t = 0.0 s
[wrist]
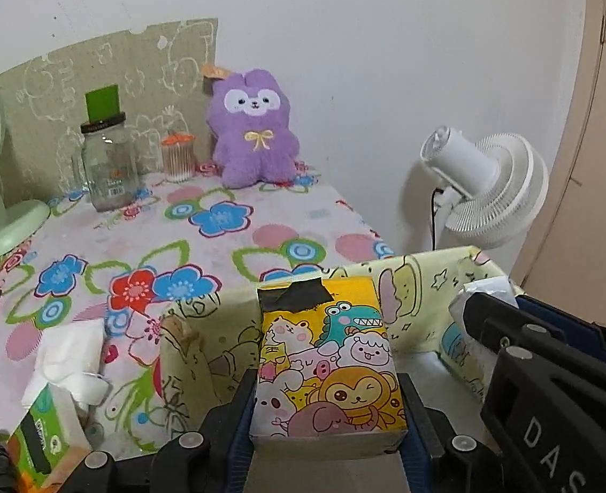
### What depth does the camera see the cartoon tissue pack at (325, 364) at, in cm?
Approx. 10.2cm.

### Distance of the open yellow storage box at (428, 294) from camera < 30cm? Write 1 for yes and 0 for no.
1

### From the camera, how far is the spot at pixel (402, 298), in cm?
Approx. 18.9cm.

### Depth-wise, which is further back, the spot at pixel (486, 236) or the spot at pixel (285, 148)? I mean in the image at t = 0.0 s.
The spot at pixel (486, 236).

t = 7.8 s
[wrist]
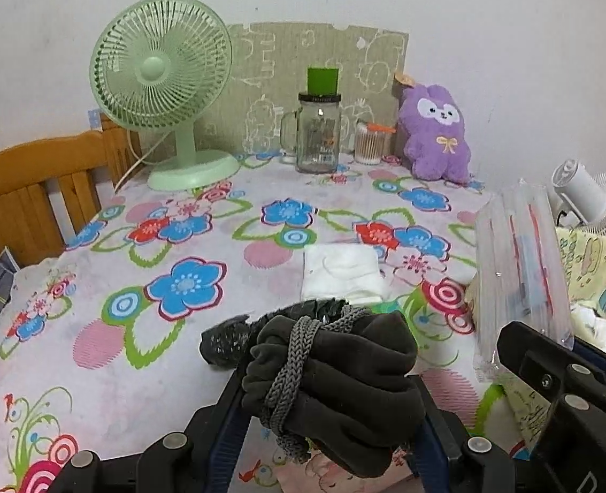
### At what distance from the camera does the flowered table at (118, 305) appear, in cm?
Approx. 28.7cm.

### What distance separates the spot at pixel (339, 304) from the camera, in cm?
Approx. 22.0cm.

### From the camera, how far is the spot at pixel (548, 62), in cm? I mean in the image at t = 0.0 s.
Approx. 66.6cm.

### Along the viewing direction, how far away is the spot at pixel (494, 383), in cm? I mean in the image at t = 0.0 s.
Approx. 6.3cm.

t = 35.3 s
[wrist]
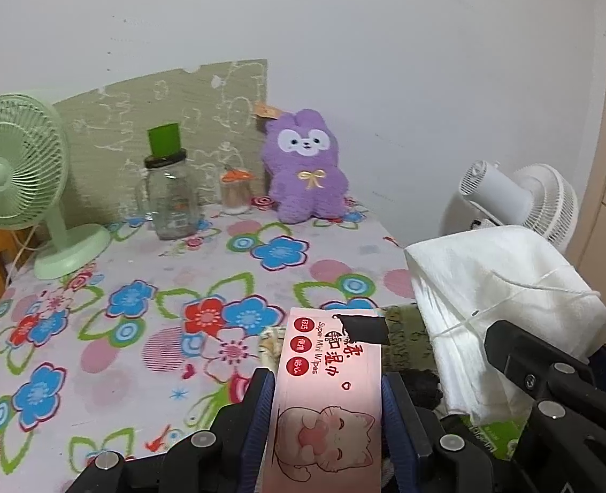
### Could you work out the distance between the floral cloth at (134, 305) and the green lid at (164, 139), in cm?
Approx. 25.1cm.

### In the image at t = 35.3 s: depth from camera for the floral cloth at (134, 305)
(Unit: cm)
Approx. 37.9cm.

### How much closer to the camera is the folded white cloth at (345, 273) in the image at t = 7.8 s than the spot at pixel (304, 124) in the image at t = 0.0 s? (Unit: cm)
34.3cm.

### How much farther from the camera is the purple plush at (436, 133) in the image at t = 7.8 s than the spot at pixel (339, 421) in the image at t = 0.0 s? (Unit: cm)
46.3cm.

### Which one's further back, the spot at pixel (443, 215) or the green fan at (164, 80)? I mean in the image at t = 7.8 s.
The spot at pixel (443, 215).

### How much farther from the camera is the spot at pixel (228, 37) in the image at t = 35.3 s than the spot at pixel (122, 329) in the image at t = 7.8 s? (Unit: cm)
25.1cm.

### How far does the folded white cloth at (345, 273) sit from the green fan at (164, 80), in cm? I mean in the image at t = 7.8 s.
Approx. 36.0cm.

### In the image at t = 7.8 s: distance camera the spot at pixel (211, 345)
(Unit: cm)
Approx. 20.6cm.

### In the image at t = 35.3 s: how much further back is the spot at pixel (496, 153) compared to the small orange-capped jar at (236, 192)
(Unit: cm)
Approx. 15.9cm.

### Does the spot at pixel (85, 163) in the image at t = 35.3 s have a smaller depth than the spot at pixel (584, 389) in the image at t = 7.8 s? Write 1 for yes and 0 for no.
0

